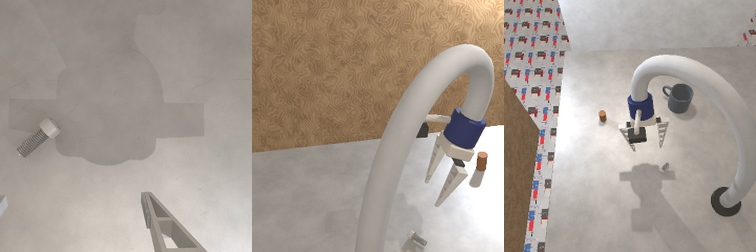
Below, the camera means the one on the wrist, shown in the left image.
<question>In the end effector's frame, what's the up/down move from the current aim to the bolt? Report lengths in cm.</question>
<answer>0.8 cm up in the tool frame.</answer>
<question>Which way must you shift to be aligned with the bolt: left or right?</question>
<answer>Confirmed: left.</answer>
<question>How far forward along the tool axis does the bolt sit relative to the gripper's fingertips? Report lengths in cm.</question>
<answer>Approx. 8.4 cm.</answer>
